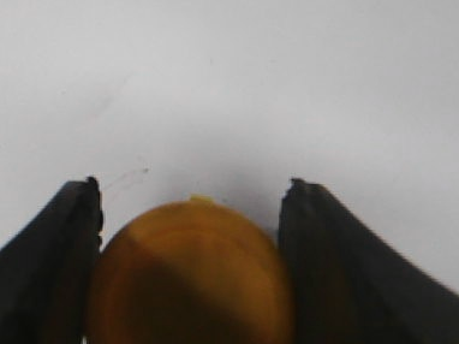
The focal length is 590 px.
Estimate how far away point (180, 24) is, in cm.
19.7
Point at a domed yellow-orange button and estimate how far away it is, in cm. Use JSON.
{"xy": [189, 309], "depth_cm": 10.6}
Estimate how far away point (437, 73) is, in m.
0.184
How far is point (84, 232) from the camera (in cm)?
11.3
